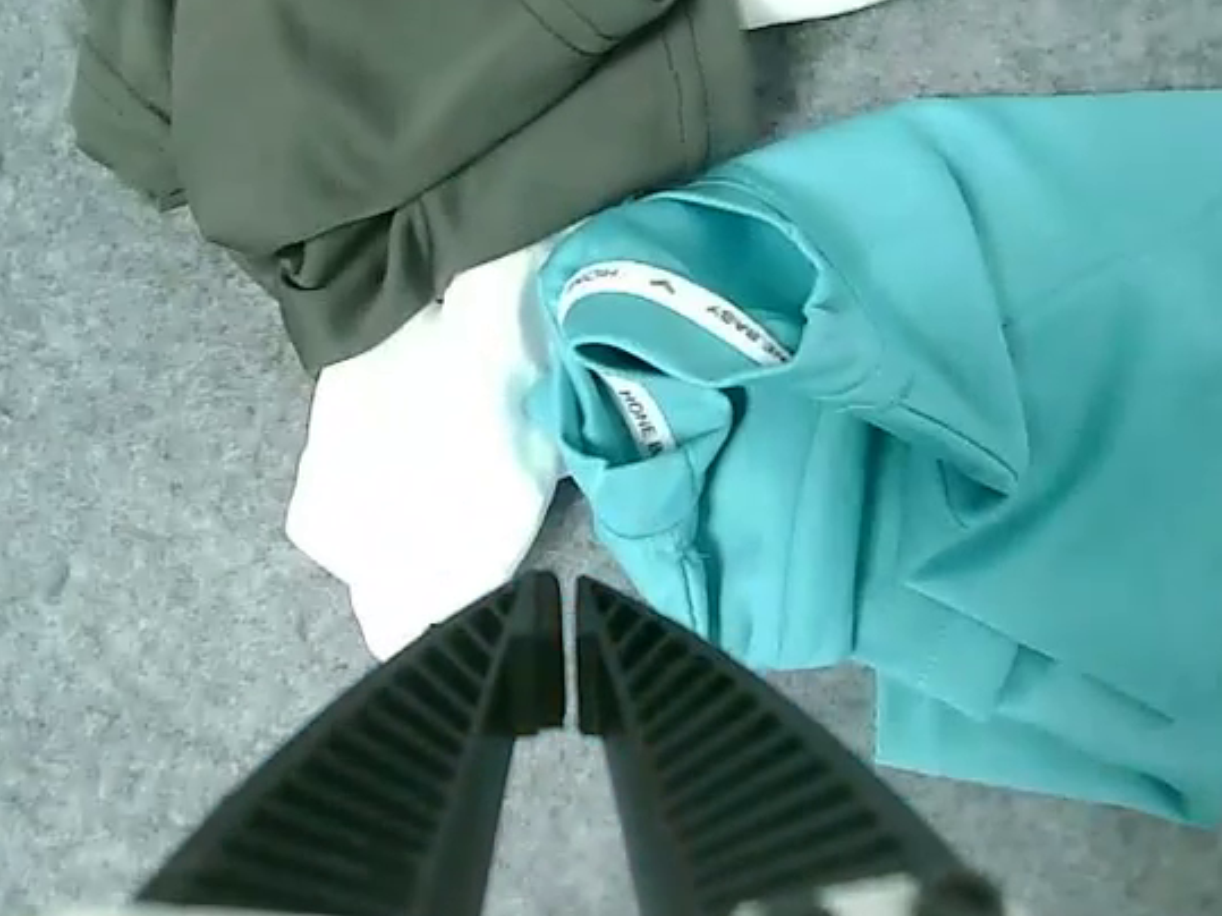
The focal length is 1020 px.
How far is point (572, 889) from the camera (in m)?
0.268
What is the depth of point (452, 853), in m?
0.090
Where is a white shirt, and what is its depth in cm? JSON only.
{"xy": [429, 479], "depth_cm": 24.7}
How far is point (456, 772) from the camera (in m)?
0.096
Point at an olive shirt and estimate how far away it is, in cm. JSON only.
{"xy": [397, 73], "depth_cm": 21.9}
